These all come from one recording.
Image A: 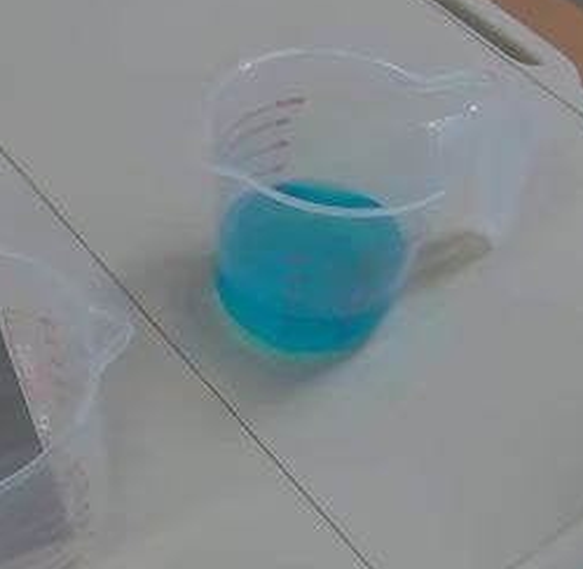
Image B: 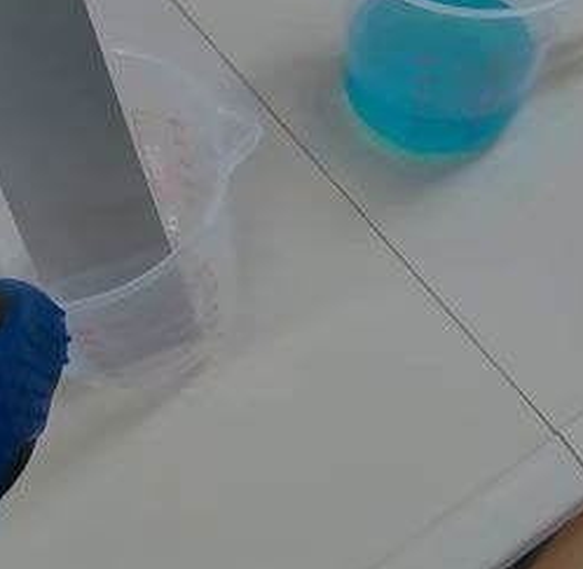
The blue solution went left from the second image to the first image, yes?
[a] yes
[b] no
[a] yes

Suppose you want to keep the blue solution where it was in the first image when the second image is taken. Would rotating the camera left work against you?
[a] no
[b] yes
[b] yes

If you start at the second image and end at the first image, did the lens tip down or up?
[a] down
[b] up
[b] up

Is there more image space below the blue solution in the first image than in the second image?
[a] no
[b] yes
[a] no

